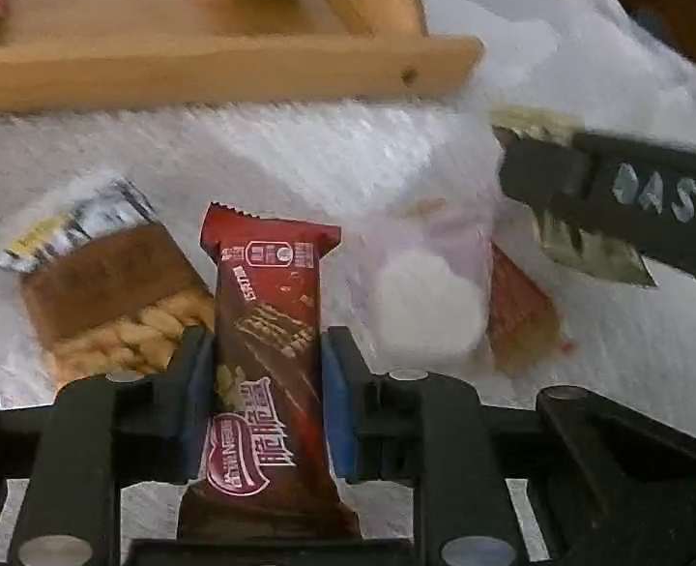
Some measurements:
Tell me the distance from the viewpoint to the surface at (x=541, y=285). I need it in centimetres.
23.4 cm
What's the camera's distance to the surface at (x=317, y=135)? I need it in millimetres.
258 mm
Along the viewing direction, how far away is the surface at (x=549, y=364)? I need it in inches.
8.5 in
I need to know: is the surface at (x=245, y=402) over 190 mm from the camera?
No
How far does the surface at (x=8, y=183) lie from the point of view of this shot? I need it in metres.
0.217 m
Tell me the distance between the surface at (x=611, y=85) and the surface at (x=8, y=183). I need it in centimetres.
28.0 cm
